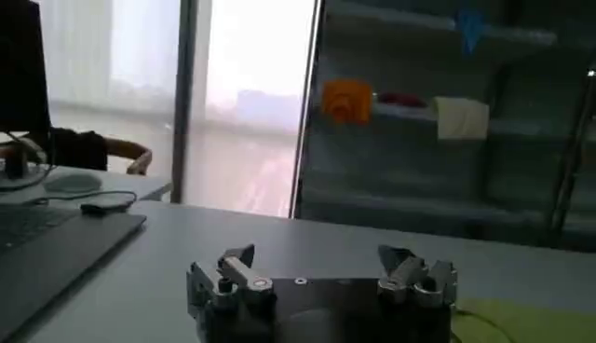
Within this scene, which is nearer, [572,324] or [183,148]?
[572,324]

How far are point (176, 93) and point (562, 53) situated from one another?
1.856m

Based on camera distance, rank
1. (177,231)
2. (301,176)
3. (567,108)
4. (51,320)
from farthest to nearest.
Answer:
(567,108) > (301,176) > (177,231) > (51,320)

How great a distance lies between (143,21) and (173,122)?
56.3 centimetres

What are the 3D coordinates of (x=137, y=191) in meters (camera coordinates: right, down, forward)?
(-0.370, 0.037, 0.700)

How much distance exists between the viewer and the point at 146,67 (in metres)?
1.728

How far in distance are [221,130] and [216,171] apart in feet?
0.811

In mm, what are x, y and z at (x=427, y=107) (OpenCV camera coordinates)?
(501, -263, 1192)

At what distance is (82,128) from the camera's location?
1789 millimetres

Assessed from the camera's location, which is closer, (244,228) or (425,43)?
(244,228)

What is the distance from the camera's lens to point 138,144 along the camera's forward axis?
1.803m

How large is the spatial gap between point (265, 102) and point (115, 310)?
1512 mm

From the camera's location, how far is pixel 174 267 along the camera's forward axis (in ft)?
1.331

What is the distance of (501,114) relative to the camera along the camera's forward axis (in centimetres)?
146.3

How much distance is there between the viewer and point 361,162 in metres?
1.562

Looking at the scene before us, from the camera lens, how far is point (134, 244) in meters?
0.451

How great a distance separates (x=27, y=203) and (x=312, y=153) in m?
1.173

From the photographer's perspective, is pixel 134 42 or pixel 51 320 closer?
pixel 51 320

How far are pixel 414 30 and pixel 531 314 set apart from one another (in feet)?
3.731

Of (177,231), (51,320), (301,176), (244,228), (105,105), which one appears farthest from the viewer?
(105,105)

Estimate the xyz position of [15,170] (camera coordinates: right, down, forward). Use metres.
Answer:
(-0.644, -0.012, 0.692)

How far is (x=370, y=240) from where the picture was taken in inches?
23.17

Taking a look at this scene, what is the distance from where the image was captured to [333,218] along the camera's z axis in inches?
62.36
